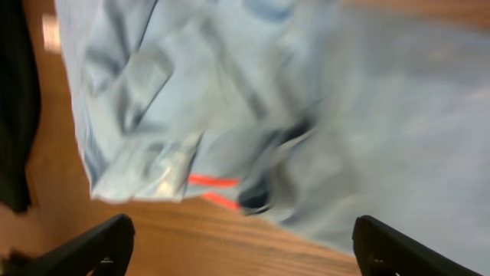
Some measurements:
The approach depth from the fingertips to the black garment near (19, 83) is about 212 mm.
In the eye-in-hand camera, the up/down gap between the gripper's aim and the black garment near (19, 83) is 8 mm up.
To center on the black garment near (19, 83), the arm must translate left.
